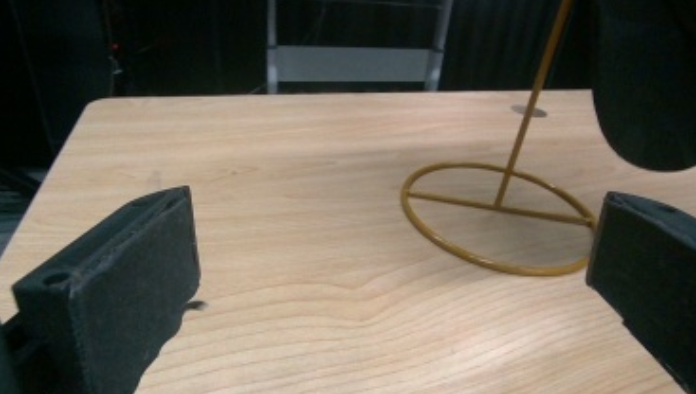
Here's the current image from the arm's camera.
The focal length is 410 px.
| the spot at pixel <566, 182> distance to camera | 39.7 centimetres. |
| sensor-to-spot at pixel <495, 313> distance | 24.4 centimetres. |
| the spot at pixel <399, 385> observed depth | 20.0 centimetres. |
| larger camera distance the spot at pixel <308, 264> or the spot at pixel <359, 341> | The spot at pixel <308, 264>. |
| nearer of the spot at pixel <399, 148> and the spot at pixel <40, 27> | The spot at pixel <399, 148>. |
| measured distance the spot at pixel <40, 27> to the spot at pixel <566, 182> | 152.4 centimetres. |
